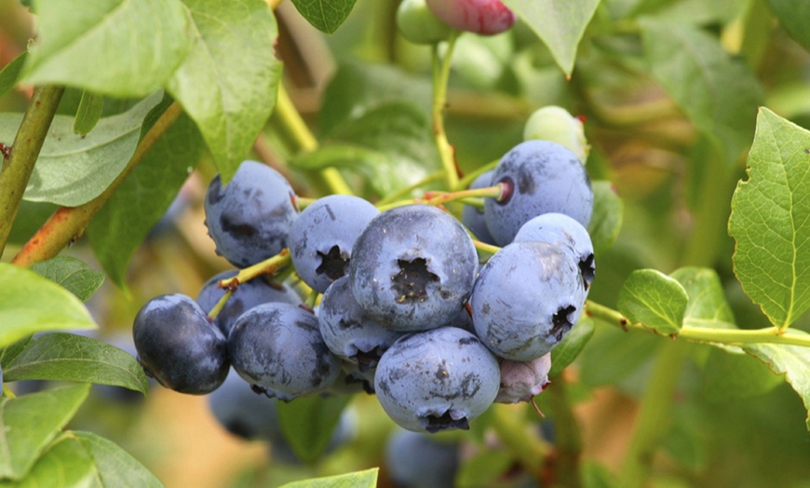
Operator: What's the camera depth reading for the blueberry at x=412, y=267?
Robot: 16.0 centimetres
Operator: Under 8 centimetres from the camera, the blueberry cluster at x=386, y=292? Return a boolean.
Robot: false
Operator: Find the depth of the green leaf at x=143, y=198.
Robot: 20.8 centimetres
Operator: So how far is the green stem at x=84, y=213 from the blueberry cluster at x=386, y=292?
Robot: 4.6 centimetres
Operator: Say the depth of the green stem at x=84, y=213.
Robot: 18.0 centimetres
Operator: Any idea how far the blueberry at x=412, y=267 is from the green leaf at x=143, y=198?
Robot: 6.3 centimetres
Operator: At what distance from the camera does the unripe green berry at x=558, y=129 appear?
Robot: 18.7 centimetres
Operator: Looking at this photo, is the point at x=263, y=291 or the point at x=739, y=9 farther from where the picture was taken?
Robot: the point at x=739, y=9
